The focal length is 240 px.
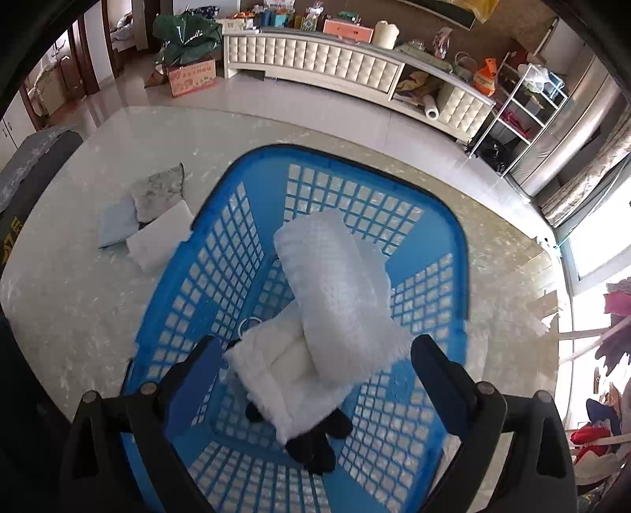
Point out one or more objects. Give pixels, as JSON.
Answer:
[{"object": "white quilted cloth", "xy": [276, 375]}, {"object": "white waffle cloth", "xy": [339, 292]}, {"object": "blue basket", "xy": [245, 237]}, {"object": "black plush toy", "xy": [316, 446]}]

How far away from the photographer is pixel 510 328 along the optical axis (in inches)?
12.23

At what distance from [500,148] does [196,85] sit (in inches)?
80.85

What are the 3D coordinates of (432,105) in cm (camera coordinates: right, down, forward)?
(71.4, -101.7, 112.7)

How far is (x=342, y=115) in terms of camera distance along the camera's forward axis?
112.6 centimetres

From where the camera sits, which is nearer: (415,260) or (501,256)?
(415,260)

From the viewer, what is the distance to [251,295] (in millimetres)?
252

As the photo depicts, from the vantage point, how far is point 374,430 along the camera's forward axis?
18.3cm

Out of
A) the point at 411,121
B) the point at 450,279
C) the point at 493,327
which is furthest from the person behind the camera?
the point at 411,121

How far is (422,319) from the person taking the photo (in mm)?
203

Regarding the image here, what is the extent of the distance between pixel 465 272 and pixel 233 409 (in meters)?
0.263

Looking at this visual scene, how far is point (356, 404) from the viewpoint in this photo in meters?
0.228

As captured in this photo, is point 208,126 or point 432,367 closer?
point 432,367

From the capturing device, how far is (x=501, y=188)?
46.00 inches

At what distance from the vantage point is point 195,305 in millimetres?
159

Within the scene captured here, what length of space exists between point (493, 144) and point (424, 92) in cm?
57.2

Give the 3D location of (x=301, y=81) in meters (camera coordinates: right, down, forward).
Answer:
(-0.103, -1.171, 1.180)

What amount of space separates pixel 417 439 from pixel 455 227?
182 millimetres
